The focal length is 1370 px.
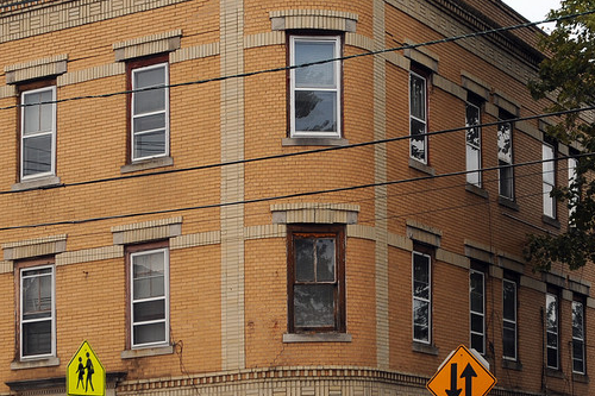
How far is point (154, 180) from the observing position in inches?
932

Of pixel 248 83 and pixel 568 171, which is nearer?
pixel 248 83

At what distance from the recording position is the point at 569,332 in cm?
3109

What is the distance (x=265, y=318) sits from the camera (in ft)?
72.7

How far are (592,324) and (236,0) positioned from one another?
46.0 feet

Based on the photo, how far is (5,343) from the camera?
2468cm

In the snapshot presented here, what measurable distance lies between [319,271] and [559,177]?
35.9 ft

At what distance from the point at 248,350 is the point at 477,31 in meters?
9.11

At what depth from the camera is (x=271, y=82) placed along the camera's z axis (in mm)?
22836

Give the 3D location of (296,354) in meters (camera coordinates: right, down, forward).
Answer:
(-0.01, 2.53, 22.06)

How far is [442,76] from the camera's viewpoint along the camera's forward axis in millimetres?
26003

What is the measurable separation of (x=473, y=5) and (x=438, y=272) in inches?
226

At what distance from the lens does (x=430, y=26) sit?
25.5 meters

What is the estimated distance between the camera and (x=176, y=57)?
23.7 meters

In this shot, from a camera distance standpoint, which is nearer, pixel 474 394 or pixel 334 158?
pixel 474 394

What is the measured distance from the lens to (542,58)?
101 ft

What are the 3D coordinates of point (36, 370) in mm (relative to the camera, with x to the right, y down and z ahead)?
(-4652, 3070, 24165)

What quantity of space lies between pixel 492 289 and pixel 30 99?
386 inches

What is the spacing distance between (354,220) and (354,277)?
943mm

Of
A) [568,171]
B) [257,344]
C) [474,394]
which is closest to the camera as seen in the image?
[474,394]

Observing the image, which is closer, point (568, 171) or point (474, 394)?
point (474, 394)

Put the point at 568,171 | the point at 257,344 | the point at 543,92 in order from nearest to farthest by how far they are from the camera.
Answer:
1. the point at 257,344
2. the point at 543,92
3. the point at 568,171

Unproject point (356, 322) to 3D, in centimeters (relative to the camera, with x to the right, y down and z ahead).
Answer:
(96, 203, 2228)
